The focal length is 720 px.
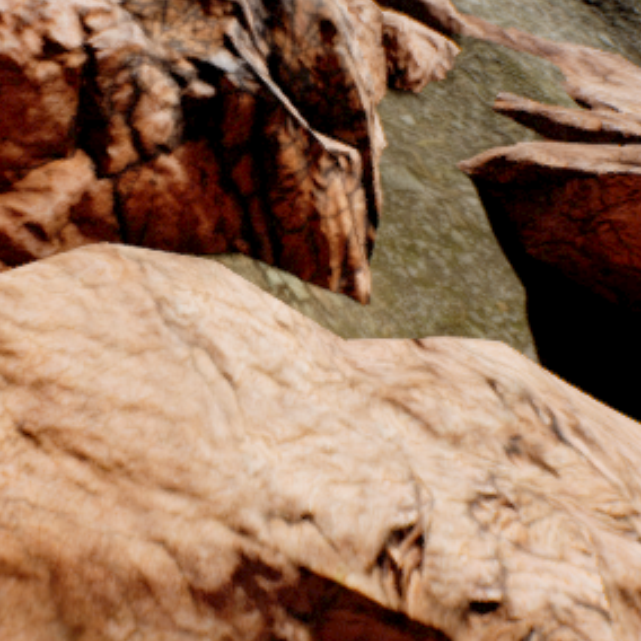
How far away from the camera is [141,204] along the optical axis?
14.3 metres

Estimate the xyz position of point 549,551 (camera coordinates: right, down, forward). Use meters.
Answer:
(3.42, 3.36, 12.48)

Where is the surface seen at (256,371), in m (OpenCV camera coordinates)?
(-1.18, 0.79, 13.06)

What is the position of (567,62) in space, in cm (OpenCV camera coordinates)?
(1467, -1563, 4284)

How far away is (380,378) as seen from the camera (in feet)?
48.5

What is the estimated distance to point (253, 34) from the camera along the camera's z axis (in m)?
17.2

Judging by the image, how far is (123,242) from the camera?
14223mm

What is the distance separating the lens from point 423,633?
1084 centimetres

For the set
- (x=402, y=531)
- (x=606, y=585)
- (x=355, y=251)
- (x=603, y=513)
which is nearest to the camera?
(x=402, y=531)

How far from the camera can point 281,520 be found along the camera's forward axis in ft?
36.7

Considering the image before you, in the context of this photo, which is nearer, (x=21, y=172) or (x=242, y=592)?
(x=242, y=592)

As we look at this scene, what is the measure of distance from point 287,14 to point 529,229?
12868 millimetres

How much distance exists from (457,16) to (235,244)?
27316 millimetres

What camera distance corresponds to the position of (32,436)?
34.3 ft

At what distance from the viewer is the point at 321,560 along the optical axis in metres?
11.0

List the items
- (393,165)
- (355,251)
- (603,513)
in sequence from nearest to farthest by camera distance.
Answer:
(603,513)
(355,251)
(393,165)

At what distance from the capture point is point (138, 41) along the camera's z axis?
14.6 m

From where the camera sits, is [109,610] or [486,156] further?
[486,156]

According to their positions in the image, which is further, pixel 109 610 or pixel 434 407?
pixel 434 407

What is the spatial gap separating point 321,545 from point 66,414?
4.15 meters

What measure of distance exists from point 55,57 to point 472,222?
16613 mm

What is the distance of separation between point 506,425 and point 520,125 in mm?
22055

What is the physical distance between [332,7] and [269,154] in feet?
19.1
